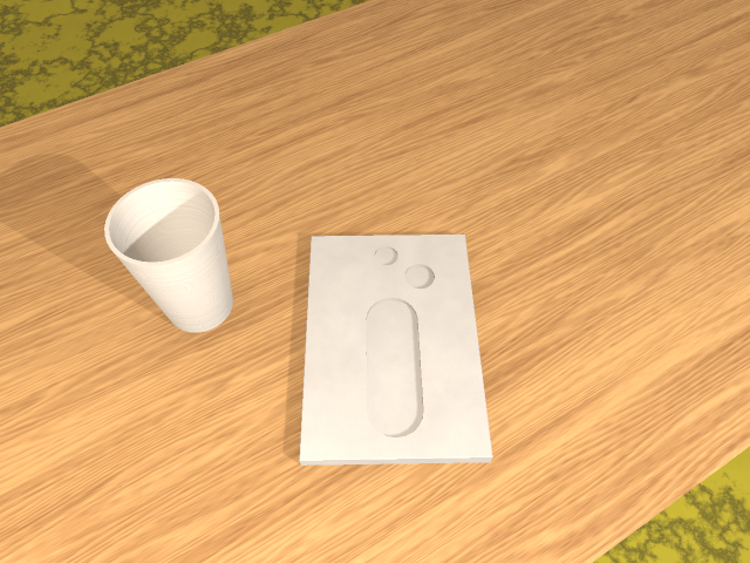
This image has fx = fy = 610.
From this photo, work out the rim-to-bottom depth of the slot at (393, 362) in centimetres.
Approximately 0.4 centimeters.
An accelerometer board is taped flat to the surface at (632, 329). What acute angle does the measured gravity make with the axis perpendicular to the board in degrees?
Approximately 0 degrees.
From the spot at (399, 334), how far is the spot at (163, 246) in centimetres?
Approximately 19.3 centimeters.
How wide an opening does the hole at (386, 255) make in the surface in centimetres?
Approximately 2.0 centimeters.
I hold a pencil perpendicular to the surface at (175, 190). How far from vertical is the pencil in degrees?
Approximately 84 degrees.
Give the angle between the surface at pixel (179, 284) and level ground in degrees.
Approximately 84 degrees.
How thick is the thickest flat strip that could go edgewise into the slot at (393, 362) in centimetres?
Approximately 4.0 centimeters.
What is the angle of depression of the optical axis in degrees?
Approximately 56 degrees.
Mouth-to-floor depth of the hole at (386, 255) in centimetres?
Approximately 0.3 centimeters.
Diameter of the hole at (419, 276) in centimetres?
Approximately 2.4 centimeters.
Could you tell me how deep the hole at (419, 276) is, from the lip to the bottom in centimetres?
Approximately 0.4 centimeters.
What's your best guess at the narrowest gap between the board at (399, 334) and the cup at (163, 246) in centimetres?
Approximately 6.1 centimeters.
